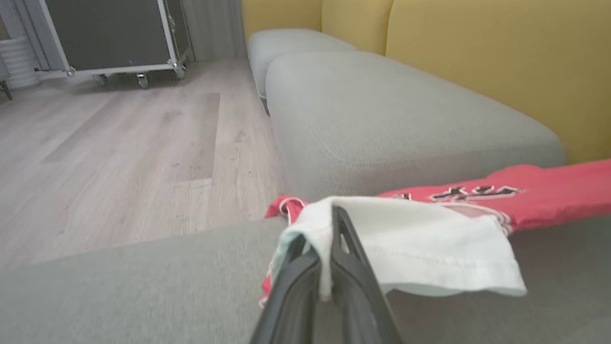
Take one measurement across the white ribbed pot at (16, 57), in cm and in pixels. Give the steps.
Real span ~ 34.3 cm
Opposite edges: (11, 39), (25, 87)
Apparent span = sqrt((25 - 11)**2 + (87 - 39)**2) = 50 px
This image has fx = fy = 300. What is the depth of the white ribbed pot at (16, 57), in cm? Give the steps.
Depth = focal length * real span / apparent span = 300 * 34.3 / 50 = 205.8 cm
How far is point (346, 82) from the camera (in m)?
0.848
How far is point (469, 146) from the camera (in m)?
0.563
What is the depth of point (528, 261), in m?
0.255
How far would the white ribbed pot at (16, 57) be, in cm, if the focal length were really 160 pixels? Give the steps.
Depth = focal length * real span / apparent span = 160 * 34.3 / 50 = 109.8 cm
